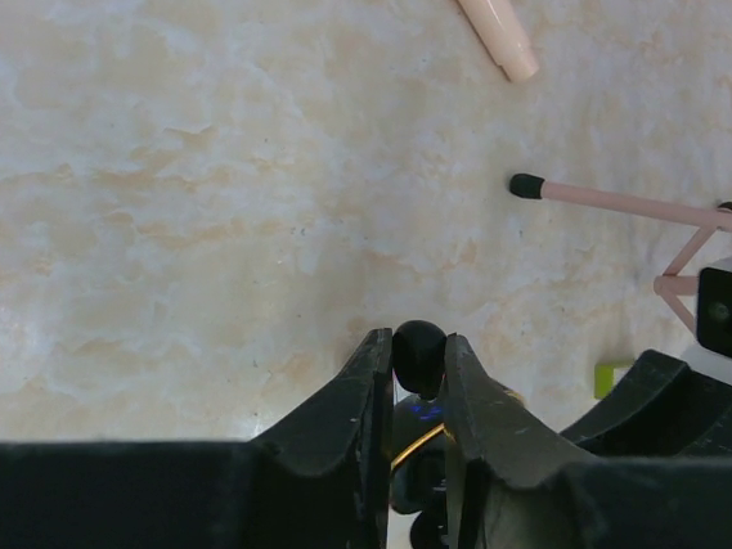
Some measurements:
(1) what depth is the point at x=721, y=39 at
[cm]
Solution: 61.0 cm.
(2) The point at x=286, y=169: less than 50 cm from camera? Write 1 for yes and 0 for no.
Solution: 1
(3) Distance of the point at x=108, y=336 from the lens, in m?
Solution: 0.313 m.
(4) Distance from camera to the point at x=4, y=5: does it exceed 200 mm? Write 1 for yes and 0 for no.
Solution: 1
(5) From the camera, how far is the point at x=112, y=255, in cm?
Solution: 31.4 cm.
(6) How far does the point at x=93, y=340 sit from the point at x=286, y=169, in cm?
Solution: 14.8 cm.
